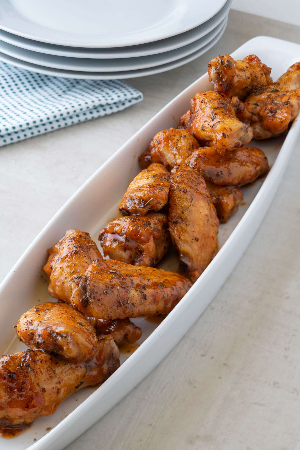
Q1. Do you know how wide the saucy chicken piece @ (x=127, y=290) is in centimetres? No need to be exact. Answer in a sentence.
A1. I'd estimate 4 cm.

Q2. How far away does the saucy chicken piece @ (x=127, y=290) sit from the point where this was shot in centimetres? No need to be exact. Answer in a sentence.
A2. It's 46 cm away.

